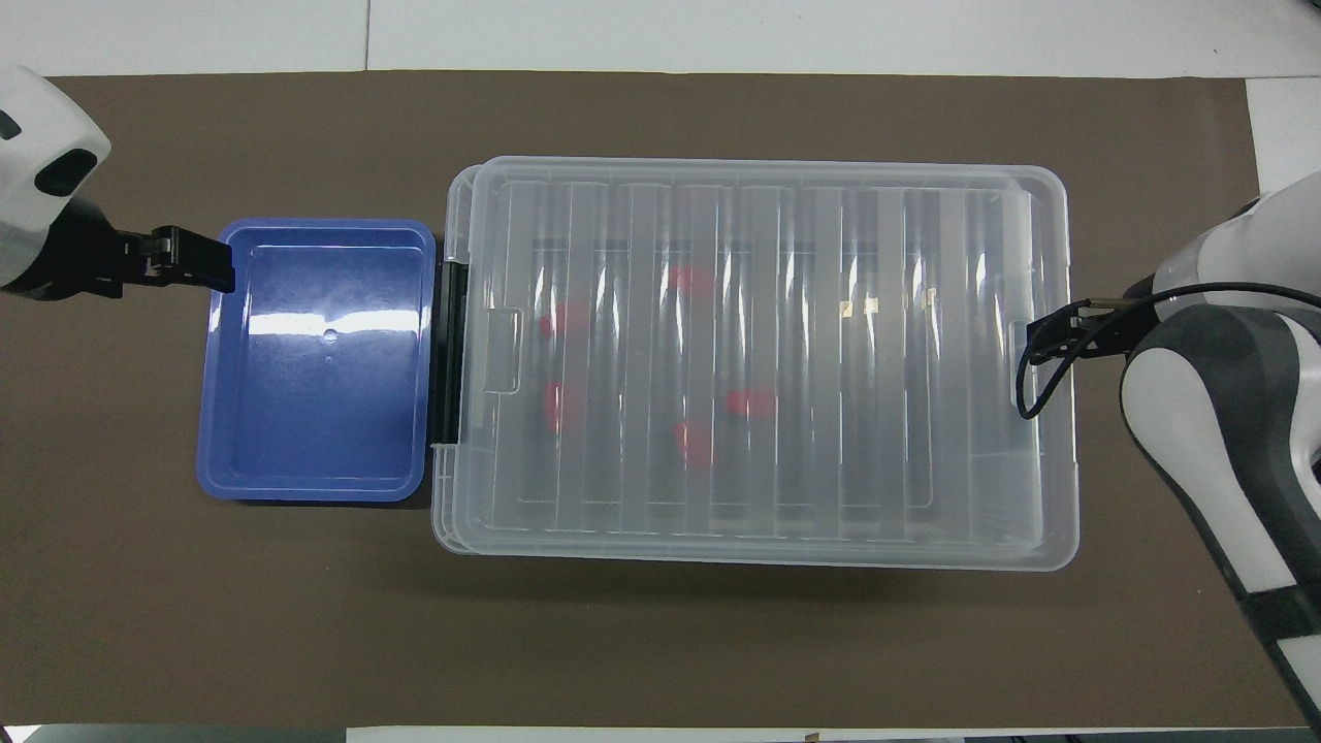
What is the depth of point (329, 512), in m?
0.836
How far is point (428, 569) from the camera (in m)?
0.834
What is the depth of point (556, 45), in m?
0.906
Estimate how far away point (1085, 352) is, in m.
0.607
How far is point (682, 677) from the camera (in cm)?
81.7
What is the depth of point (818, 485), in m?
0.669
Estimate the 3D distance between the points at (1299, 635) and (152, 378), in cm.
106.1
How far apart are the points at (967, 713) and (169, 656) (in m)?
0.920
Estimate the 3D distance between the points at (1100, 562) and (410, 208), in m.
0.939
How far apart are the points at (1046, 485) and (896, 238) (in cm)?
27.2
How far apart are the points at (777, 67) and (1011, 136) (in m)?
0.307
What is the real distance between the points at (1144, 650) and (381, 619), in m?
0.882
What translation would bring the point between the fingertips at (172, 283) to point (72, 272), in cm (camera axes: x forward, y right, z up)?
-13.0, 2.8, -1.0
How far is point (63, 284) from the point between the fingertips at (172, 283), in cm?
13.4
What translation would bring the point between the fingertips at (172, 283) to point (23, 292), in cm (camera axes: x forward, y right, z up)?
-14.0, 0.6, -2.3
